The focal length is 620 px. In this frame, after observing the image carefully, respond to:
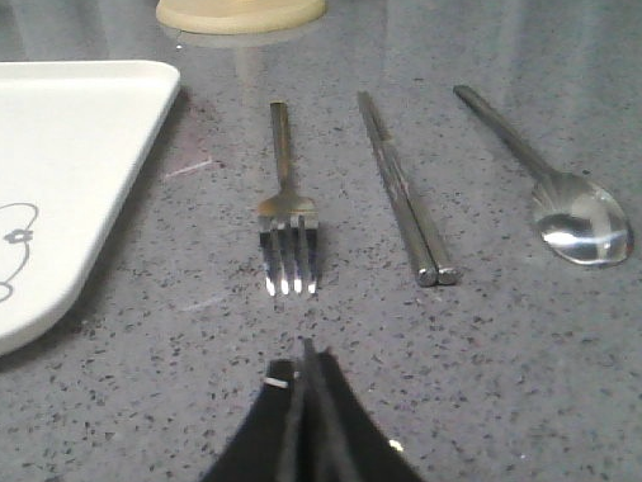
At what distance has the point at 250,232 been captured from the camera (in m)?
0.259

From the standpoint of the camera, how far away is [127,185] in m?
0.270

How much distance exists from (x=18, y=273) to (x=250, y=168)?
0.389 ft

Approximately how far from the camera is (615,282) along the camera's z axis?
229mm

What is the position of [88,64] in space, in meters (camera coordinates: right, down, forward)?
(-0.151, -0.114, 0.399)

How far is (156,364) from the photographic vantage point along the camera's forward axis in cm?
19.6

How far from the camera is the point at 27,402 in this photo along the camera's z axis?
0.603 ft

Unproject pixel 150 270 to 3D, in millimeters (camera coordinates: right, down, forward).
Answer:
(-65, 11, 237)

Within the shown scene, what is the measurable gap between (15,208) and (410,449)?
0.668 ft

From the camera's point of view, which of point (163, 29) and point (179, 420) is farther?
point (163, 29)

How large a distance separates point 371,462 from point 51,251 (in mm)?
203

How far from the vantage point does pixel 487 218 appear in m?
0.266

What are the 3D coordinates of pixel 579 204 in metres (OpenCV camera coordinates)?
(0.103, -0.014, 0.256)

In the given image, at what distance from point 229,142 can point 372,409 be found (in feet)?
0.627

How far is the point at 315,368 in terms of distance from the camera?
4.24 inches

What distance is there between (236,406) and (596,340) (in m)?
0.115

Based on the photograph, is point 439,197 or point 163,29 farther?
point 163,29

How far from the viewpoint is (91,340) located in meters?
0.205

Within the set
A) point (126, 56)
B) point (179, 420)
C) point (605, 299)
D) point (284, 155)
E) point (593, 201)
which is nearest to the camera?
point (179, 420)

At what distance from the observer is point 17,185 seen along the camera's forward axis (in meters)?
0.291

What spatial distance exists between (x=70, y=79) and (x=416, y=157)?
23.8 cm

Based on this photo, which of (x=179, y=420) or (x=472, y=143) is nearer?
(x=179, y=420)

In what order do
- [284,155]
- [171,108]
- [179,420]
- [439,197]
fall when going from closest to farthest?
[179,420]
[439,197]
[284,155]
[171,108]
